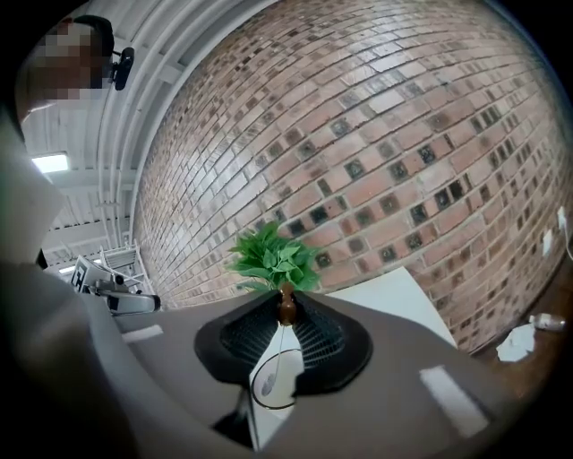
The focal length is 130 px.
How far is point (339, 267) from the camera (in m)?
0.36
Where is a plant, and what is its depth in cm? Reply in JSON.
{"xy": [273, 258], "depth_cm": 30.1}
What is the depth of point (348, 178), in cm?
31.8
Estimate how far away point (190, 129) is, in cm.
56.2
